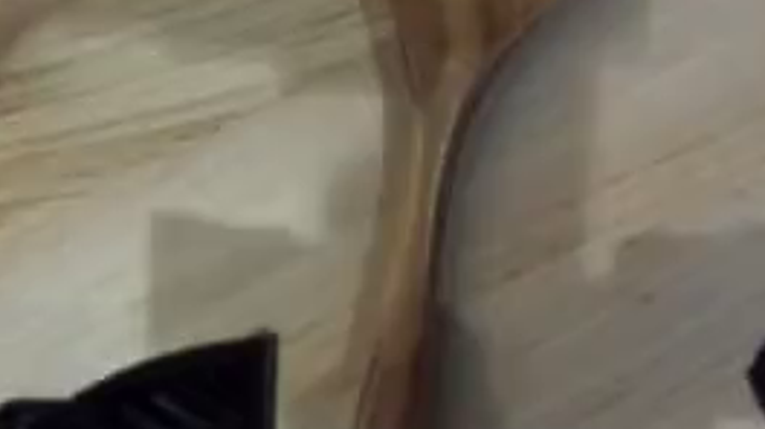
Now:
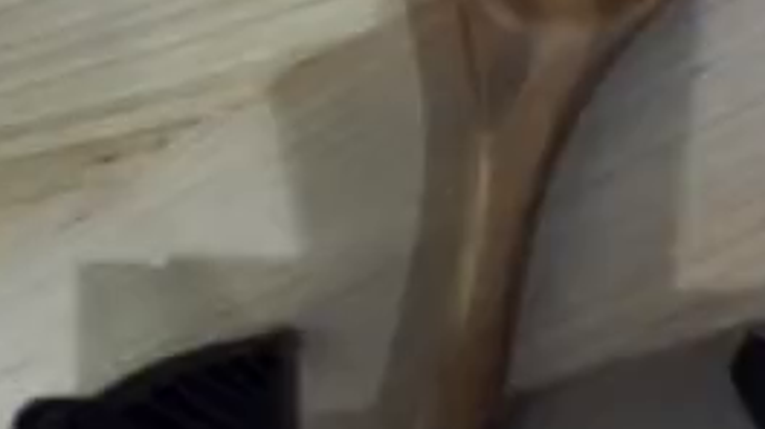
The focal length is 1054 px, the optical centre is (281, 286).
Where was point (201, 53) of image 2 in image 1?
[243, 72]
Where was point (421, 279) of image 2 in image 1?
[383, 218]
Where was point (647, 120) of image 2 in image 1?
[526, 115]
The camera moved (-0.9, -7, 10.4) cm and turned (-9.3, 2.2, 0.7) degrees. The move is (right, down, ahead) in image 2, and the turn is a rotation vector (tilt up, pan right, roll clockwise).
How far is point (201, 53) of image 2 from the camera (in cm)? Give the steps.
Same point in image 1: (243, 72)
Lens distortion: small
Corrected for the turn = (243, 72) rotated by (9.3, -2.2, -0.7) degrees = (196, -114)
Disparity in y = -114 - 53 = -167 px
Pixels from centre = -114 - 286 = -400 px
Depth = (focal length × move down - pixels from centre × move ahead) / disparity = (1054 × (-7) - (-400) × 10.4) / (-167) = (-7378 - (-4160)) / (-167) = -3218 / (-167) = 19.3 cm
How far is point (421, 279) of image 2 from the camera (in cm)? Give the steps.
Same point in image 1: (383, 218)
Lens distortion: small
Corrected for the turn = (383, 218) rotated by (9.3, -2.2, -0.7) degrees = (342, 42)
Disparity in y = 42 - 279 = -237 px
Pixels from centre = 42 - 286 = -244 px
Depth = (focal length × move down - pixels from centre × move ahead) / disparity = (1054 × (-7) - (-244) × 10.4) / (-237) = (-7378 - (-2537.6)) / (-237) = -4840.4 / (-237) = 20.4 cm
